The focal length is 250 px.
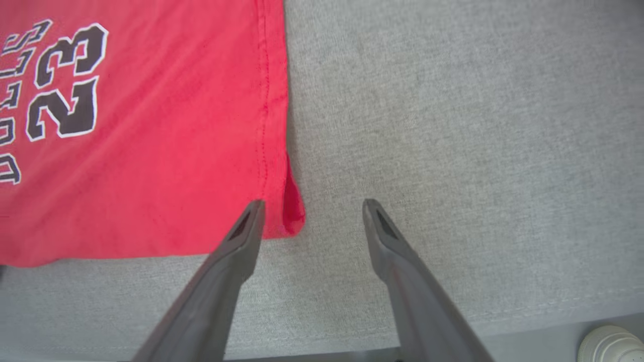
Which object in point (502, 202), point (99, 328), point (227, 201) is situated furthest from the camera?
point (99, 328)

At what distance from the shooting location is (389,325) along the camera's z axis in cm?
13.3

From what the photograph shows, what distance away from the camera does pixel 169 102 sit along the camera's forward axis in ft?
0.50

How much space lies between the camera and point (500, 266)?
0.12m

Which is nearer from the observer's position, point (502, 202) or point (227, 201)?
point (502, 202)

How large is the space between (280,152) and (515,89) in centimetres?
12.3

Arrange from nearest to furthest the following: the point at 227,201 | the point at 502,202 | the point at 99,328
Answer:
1. the point at 502,202
2. the point at 227,201
3. the point at 99,328

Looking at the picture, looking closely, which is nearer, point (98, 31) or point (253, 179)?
point (253, 179)

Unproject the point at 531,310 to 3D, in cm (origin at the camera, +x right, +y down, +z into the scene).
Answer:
(10.7, 6.6, 12.2)

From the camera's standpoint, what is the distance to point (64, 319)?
168 mm

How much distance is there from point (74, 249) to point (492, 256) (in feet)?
0.85

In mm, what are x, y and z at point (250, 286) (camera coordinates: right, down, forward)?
(-40, 61, 142)

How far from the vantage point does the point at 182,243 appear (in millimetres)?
147

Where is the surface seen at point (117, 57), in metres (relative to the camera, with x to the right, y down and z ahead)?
(-0.145, -0.088, 0.170)

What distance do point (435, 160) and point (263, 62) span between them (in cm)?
11.0

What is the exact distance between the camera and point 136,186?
0.512 ft

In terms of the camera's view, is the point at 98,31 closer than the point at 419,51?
No

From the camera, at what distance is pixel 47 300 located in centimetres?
17.0

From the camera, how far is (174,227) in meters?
0.15

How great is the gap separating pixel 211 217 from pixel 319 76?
0.334 ft

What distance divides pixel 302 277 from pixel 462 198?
93 mm

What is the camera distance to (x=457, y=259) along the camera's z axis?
0.412ft

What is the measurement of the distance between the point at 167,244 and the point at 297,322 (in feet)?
0.30
